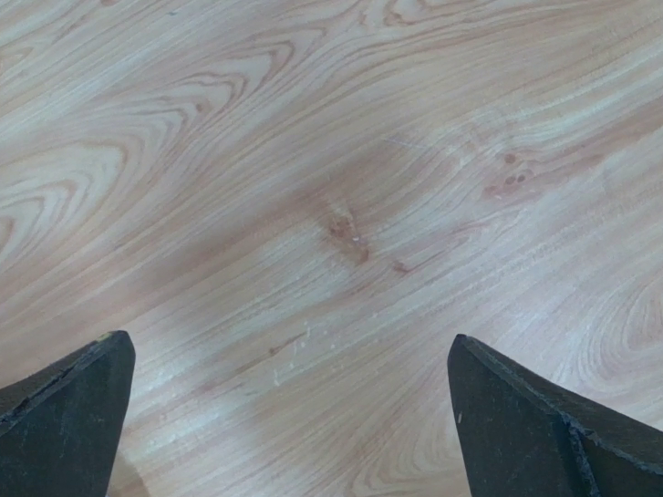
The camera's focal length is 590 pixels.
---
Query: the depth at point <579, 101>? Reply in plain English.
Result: The distance between the camera and point <579, 101> comes out to 0.312 metres.
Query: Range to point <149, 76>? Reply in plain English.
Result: The camera sees point <149, 76> at a depth of 0.302 metres.
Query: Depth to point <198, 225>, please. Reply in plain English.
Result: Measured from the camera, point <198, 225> is 0.298 metres away.
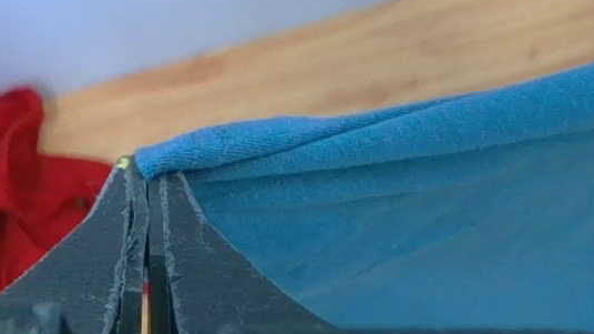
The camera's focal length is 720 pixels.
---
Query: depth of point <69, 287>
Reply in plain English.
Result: Measured from the camera, point <69, 287> is 0.080 metres away.
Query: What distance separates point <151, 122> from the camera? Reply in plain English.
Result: In camera coordinates, point <151, 122> has a depth of 0.682 metres.
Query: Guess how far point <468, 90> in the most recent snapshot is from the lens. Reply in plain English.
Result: Point <468, 90> in the most recent snapshot sits 0.663 metres from the camera.
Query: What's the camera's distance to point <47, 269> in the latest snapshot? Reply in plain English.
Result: Point <47, 269> in the latest snapshot has a depth from the camera of 0.085 metres.
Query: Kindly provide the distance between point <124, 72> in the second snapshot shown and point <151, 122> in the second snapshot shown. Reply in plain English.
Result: Measured point to point, point <124, 72> in the second snapshot shown and point <151, 122> in the second snapshot shown are 0.066 metres apart.
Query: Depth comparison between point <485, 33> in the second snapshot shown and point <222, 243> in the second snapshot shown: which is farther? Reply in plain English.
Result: Of the two, point <485, 33> in the second snapshot shown and point <222, 243> in the second snapshot shown, the farther is point <485, 33> in the second snapshot shown.
